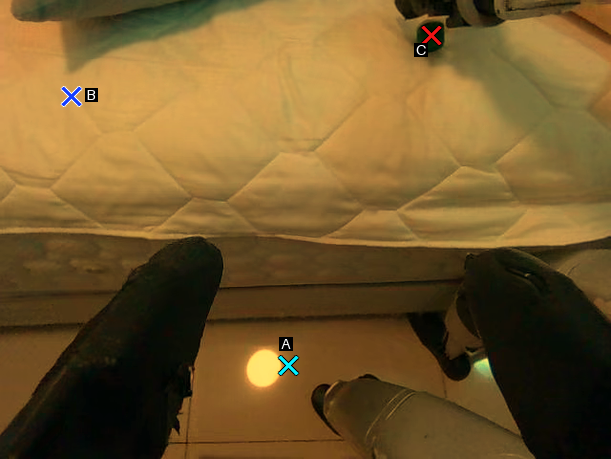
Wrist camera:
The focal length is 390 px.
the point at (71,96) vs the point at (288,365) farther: The point at (288,365).
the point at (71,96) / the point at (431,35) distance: 0.38 m.
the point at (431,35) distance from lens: 0.39 m.
